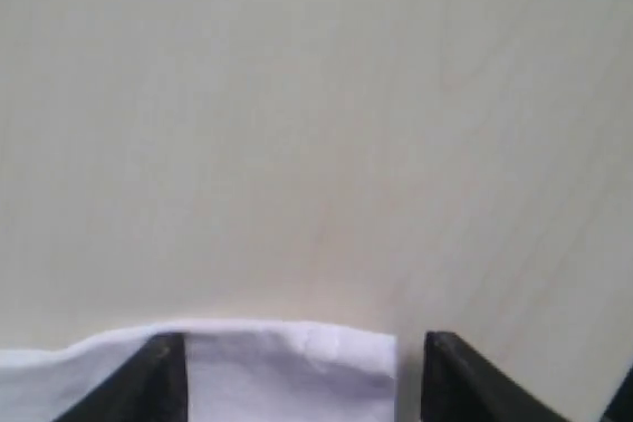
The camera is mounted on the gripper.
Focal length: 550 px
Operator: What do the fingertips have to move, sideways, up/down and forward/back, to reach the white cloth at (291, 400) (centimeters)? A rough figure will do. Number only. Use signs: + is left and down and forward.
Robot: (+0, +1, +1)
